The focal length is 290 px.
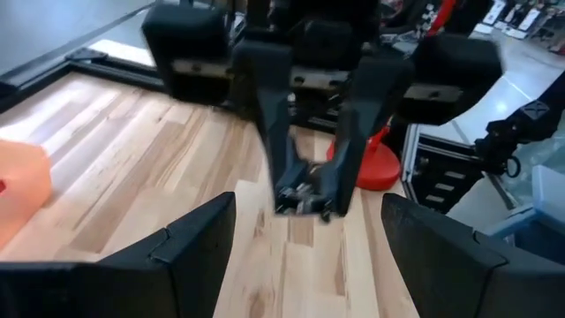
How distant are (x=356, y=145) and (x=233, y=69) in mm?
74

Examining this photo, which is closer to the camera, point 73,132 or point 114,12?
point 73,132

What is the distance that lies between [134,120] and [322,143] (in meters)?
0.379

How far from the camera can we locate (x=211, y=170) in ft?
1.607

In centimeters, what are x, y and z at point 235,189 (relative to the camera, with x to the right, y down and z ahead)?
(-8.1, 4.5, 46.9)

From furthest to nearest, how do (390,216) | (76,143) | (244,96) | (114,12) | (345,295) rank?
(114,12), (76,143), (345,295), (244,96), (390,216)

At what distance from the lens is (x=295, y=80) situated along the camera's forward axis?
16.8 cm

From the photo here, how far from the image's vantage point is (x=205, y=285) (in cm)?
7.7

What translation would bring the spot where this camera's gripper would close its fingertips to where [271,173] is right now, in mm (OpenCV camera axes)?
(-16, -14, 23)

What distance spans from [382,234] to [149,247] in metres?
0.455

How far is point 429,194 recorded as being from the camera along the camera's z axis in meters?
0.731

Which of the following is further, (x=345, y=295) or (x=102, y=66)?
(x=102, y=66)

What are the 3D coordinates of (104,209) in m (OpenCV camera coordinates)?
(-0.246, 0.065, 0.387)

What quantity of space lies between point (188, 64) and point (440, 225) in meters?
0.151

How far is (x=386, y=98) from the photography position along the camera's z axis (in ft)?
0.488

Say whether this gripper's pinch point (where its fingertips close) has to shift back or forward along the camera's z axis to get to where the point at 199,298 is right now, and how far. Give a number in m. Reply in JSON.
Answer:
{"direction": "back", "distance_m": 0.037}

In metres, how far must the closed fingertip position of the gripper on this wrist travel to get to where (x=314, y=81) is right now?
0.087

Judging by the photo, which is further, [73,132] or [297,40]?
[73,132]

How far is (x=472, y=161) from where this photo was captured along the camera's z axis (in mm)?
675

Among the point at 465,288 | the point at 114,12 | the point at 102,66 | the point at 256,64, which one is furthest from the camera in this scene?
the point at 114,12

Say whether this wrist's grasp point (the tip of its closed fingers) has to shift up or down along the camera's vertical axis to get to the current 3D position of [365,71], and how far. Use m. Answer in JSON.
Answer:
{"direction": "up", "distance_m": 0.064}

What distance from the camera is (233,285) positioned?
350mm

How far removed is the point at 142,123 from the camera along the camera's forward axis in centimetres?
53.9

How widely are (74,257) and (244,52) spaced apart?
1.113ft

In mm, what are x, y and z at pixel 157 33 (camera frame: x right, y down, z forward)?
(-64, -65, 144)

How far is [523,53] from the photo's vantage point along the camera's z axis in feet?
13.241

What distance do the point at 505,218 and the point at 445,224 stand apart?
127.7 cm
